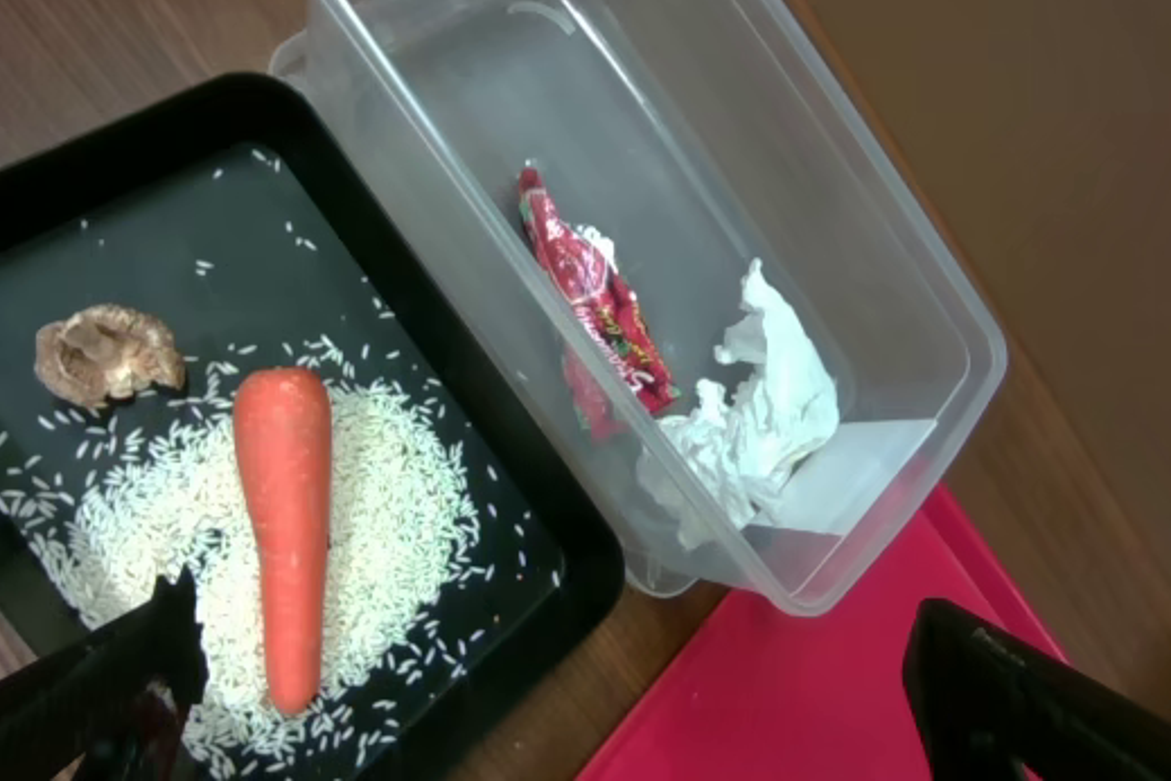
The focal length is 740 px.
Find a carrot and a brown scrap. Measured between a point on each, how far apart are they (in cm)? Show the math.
Carrot: at (285, 522), depth ≈ 27.5 cm
Brown scrap: at (102, 355), depth ≈ 27.0 cm
Offset across the image ≈ 9.1 cm
Depth offset = 27.5 - 27.0 = 0.5 cm
Straight-line distance = sqrt(offset across the image^2 + depth offset^2) = sqrt(9.1^2 + 0.5^2) = 9.1 cm
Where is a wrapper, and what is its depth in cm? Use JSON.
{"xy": [601, 308], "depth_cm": 36.2}
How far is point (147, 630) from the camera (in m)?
0.08
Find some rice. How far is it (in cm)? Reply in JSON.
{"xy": [386, 499], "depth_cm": 31.9}
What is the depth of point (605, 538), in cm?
31.7
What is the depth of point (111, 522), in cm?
27.6
